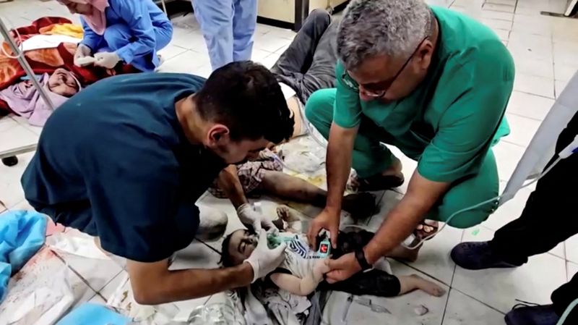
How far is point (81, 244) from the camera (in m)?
1.275
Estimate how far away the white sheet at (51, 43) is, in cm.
200.4
